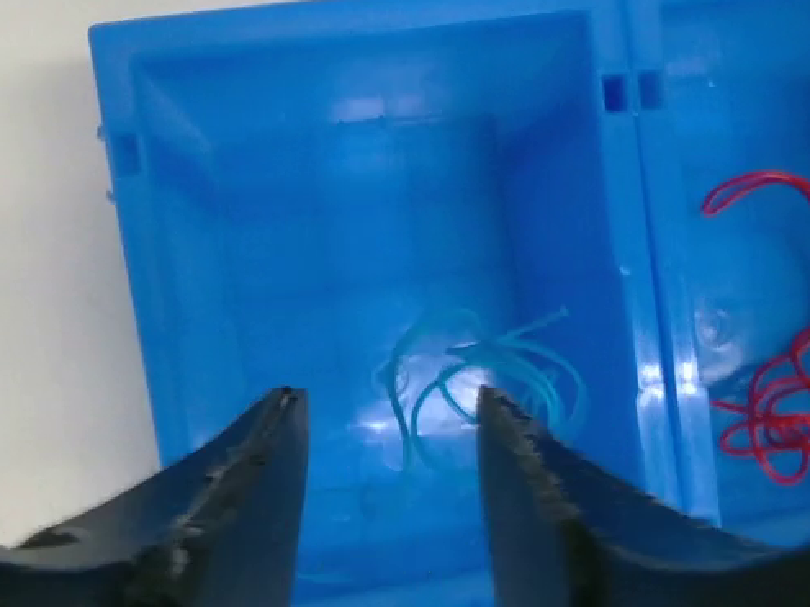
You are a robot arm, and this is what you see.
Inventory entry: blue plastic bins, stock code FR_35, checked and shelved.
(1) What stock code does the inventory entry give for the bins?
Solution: FR_35
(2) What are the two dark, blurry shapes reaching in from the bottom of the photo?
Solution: They appear to be the fingers of the gripper.
(3) fingers to the blue bin at pixel (187,326) how far
(Unit: centimeters) Answer in JSON.
Solution: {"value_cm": 9.6}
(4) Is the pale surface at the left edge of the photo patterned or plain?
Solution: Plain, with no clear pattern
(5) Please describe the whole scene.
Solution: The view looks down at two blue plastic bins side by side on a pale surface. The fuller view is of the left bin, which holds some teal cord-like strands, while the partly visible right bin holds red ones. Two dark gripper fingers reach in from the bottom of the photo.
